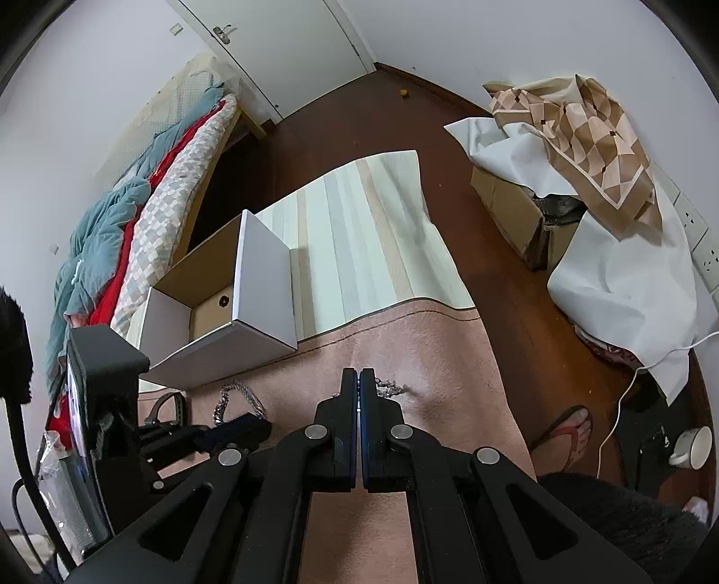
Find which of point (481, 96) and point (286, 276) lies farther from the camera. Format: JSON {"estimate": "point (481, 96)"}
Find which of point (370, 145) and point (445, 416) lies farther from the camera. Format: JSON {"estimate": "point (370, 145)"}
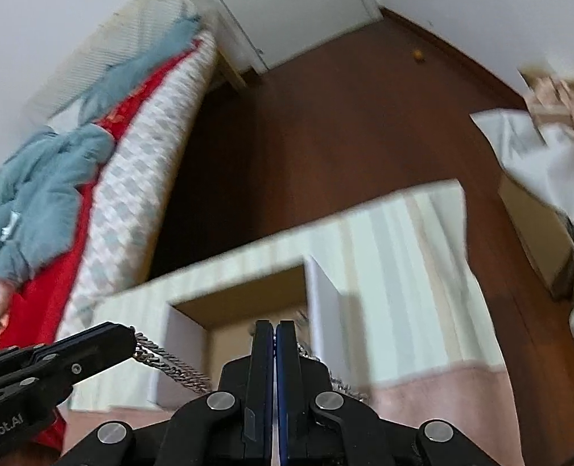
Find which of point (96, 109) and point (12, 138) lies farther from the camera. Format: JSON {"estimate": "point (12, 138)"}
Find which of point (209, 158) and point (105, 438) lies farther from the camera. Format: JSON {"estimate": "point (209, 158)"}
